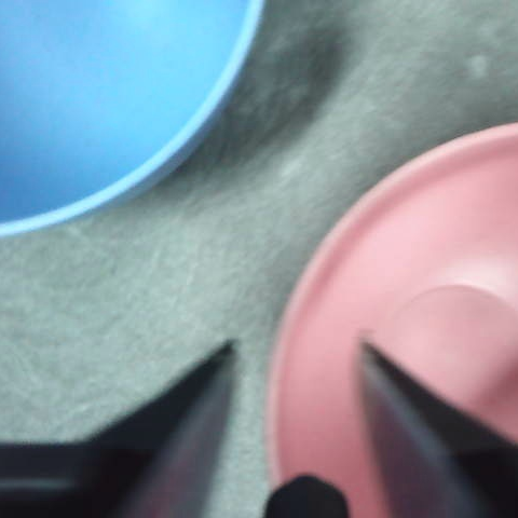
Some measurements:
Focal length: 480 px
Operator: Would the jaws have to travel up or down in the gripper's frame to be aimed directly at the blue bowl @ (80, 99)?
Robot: Up.
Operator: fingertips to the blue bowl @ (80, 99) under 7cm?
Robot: No.
